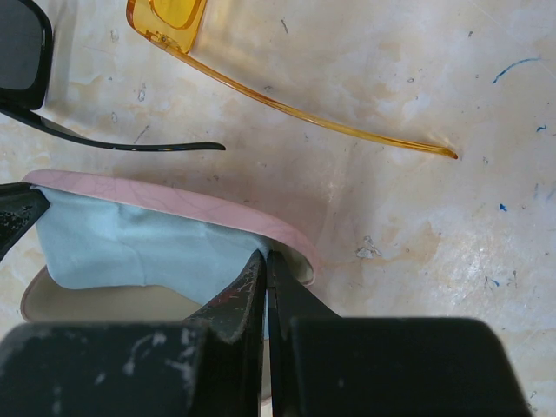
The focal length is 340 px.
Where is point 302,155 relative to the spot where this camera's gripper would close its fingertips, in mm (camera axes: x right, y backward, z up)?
(16, -24, 48)

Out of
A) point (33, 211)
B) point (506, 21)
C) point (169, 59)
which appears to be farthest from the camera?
point (169, 59)

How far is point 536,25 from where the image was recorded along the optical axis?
0.136 m

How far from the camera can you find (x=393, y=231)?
165 millimetres

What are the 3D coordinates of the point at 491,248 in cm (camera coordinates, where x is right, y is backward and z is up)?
(9.6, -15.2, -1.7)

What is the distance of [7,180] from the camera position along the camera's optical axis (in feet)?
0.799

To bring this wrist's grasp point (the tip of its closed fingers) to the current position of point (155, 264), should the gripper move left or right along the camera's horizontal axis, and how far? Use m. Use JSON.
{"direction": "left", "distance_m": 0.062}

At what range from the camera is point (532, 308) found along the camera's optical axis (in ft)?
0.492

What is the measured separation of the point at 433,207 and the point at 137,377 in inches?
6.04

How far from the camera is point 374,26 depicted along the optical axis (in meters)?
0.154

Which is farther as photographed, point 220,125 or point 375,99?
point 220,125

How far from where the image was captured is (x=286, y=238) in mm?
130

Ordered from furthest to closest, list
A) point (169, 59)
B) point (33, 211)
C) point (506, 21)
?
1. point (169, 59)
2. point (33, 211)
3. point (506, 21)

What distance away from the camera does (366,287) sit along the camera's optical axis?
17.2 centimetres

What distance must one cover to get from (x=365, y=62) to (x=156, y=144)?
0.123 meters

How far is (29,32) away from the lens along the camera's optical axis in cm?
20.2

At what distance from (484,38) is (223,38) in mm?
122

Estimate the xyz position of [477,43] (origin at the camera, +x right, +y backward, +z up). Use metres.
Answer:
(0.085, -0.143, 0.071)

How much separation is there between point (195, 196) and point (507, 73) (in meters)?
0.140

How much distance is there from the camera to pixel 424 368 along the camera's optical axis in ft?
0.102

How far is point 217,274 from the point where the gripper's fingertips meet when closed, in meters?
0.038

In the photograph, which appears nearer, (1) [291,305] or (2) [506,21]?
(1) [291,305]

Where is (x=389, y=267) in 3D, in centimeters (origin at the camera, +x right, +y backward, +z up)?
(5.5, -16.7, -2.7)

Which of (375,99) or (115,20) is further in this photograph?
(115,20)

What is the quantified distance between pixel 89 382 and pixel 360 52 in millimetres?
166

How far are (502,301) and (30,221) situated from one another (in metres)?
0.225

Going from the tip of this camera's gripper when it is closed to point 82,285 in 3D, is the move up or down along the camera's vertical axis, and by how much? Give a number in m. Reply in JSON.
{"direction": "down", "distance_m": 0.022}
